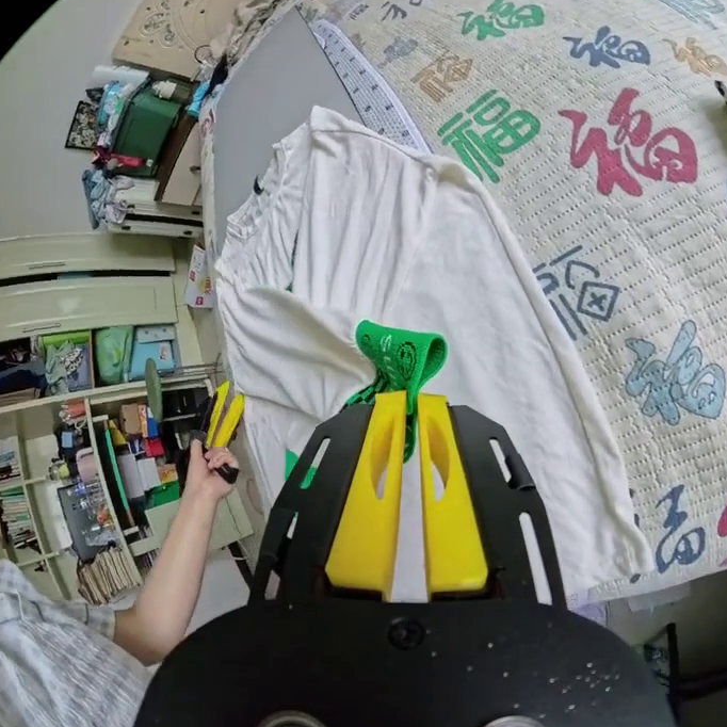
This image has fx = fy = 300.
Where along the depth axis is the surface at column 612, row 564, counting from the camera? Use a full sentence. Along the camera's viewing axis, the surface at column 612, row 564 is 0.185 m out.
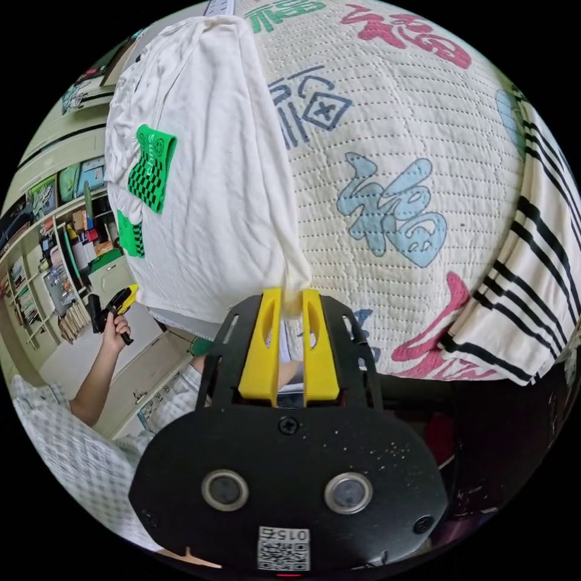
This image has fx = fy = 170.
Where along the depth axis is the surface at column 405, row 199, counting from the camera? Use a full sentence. Along the camera's viewing axis, the surface at column 405, row 199 is 0.106 m out.
